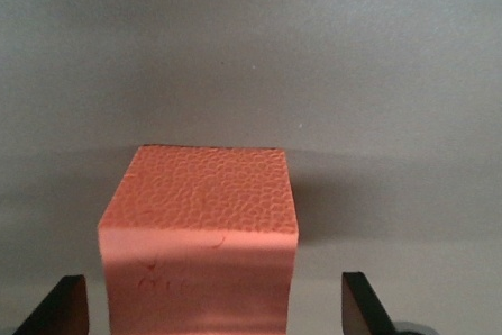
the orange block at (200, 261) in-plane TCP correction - 0.1 inches to the left / 0.8 inches up.
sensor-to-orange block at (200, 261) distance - 5.3 inches.
